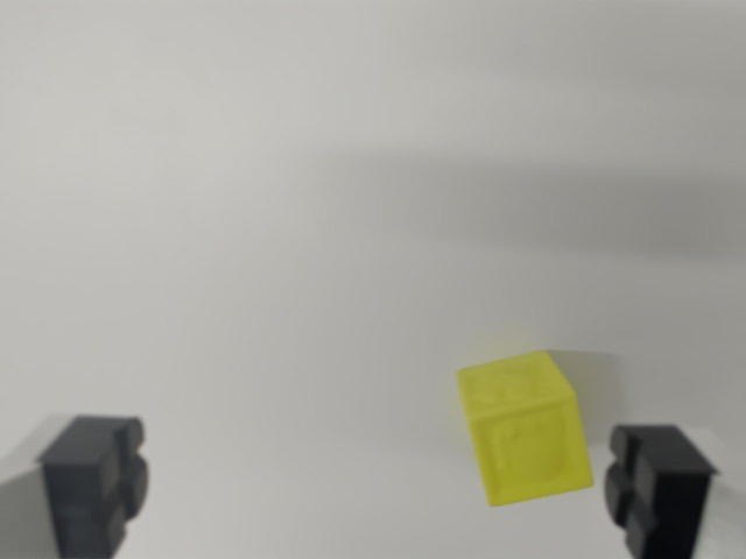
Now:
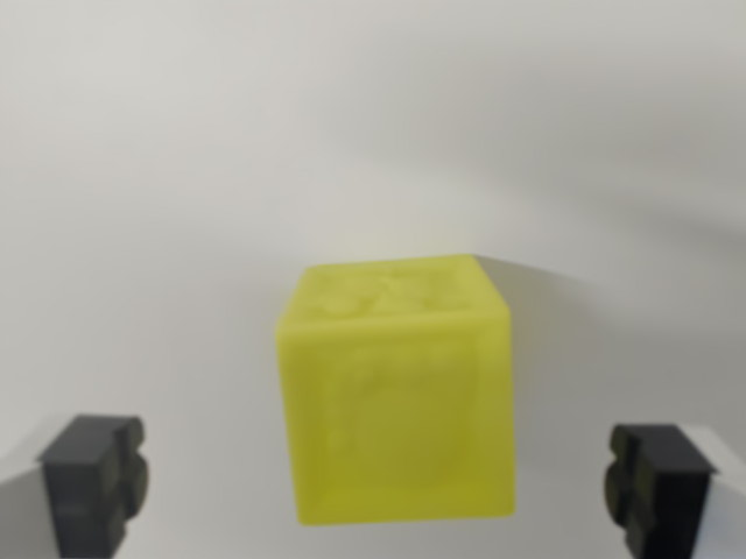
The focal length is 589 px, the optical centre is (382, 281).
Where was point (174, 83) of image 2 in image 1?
[379, 295]
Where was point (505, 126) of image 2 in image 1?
[551, 285]
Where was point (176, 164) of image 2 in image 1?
[383, 333]
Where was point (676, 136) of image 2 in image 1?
[643, 274]
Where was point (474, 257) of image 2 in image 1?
[548, 352]
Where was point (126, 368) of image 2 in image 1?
[367, 440]
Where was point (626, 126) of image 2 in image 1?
[615, 274]
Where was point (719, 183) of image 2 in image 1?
[671, 293]
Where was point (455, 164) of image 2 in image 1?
[527, 308]
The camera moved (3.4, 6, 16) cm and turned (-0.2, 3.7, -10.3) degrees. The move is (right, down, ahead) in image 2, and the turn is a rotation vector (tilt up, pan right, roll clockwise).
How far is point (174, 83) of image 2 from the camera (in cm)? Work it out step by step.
In image 1: (379, 295)
Lens distortion: small
Without the rotation = (379, 295) rotated by (0.2, -3.7, 10.3) degrees = (339, 289)
Shift in y = 289 - 83 = 206 px
Pixels from centre = 289 - 281 = 8 px
Depth = (focal length · move down - pixels from centre · move ahead) / shift = (589 · 6 - 8 · 16) / 206 = (3534 - 128) / 206 = 3406 / 206 = 16.5 cm
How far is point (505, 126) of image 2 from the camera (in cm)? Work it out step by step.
In image 1: (551, 285)
Lens distortion: small
Without the rotation = (551, 285) rotated by (0.2, -3.7, 10.3) degrees = (508, 309)
Shift in y = 309 - 126 = 183 px
Pixels from centre = 309 - 281 = 28 px
Depth = (focal length · move down - pixels from centre · move ahead) / shift = (589 · 6 - 28 · 16) / 183 = (3534 - 448) / 183 = 3086 / 183 = 16.9 cm
